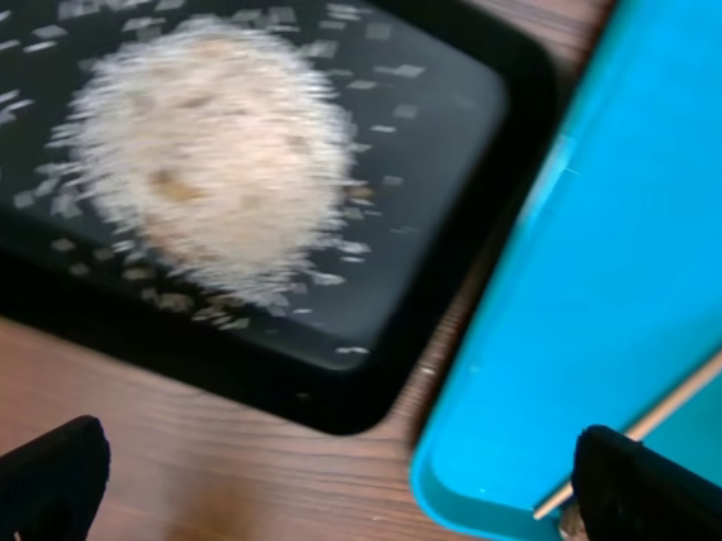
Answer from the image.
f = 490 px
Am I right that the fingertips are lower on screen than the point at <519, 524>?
No.
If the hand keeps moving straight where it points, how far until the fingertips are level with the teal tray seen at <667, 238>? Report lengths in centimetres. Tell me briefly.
The axial distance from the jaws to the teal tray seen at <667, 238> is 15 cm.
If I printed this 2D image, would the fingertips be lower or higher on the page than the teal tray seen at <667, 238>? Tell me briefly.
In the 2D image, the fingertips appear lower than the teal tray seen at <667, 238>.
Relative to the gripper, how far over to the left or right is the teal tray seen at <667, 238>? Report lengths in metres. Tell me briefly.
Taken left-right from the claw, the teal tray seen at <667, 238> is located 0.16 m right.
